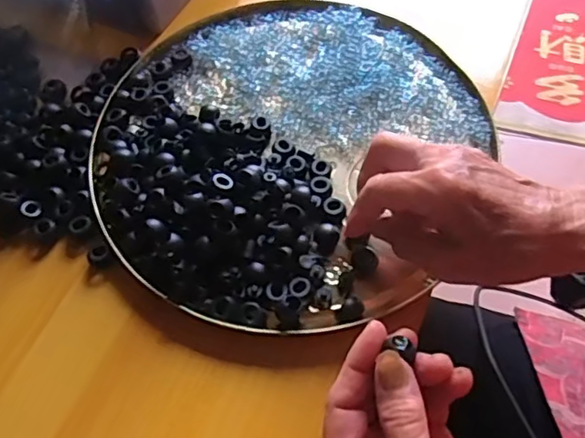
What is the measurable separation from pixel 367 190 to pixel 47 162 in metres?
0.232

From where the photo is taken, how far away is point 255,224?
384mm

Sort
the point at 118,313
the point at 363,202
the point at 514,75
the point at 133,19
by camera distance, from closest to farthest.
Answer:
the point at 363,202
the point at 118,313
the point at 133,19
the point at 514,75

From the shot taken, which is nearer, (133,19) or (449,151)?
(449,151)

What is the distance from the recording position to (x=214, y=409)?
0.359 m

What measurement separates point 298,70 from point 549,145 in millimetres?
753

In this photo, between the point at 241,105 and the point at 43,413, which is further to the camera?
the point at 241,105

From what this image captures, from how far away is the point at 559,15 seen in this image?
118.9 cm

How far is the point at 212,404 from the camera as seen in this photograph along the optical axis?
1.180 ft

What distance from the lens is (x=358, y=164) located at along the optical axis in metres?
0.426

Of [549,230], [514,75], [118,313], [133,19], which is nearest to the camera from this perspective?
[549,230]

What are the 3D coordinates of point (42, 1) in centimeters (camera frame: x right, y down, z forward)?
(-22.0, -19.2, 49.4)

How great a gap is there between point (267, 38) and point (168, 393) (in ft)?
0.965

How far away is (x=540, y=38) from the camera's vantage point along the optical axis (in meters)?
1.161

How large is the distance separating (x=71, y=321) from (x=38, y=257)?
0.055 m

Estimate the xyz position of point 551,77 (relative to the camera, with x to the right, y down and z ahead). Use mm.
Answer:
(519, -285, 1117)

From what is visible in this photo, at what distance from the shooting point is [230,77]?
0.467 meters

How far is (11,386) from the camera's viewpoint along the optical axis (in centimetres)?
36.7

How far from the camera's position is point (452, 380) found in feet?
0.983

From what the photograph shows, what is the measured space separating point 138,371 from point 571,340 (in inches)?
13.17

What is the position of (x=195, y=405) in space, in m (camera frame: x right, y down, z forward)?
(-0.058, 0.111, 0.359)

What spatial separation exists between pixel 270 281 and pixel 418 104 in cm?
18.6

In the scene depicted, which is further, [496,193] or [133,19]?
[133,19]
